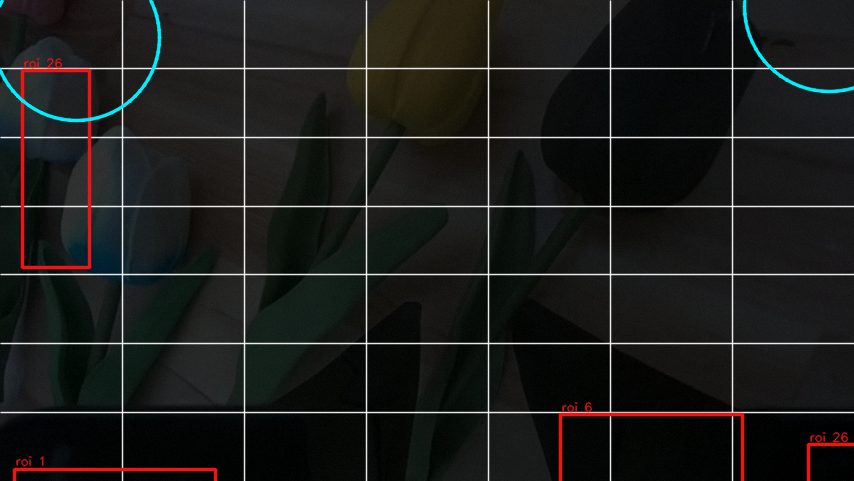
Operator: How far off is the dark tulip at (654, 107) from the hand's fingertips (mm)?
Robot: Around 62 mm to the dark tulip at (654, 107).
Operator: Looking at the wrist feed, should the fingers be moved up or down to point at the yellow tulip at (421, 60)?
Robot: The answer is up.
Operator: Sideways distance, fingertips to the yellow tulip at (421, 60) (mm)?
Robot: 12 mm left.
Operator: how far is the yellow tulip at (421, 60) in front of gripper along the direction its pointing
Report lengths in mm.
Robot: Around 8 mm forward.
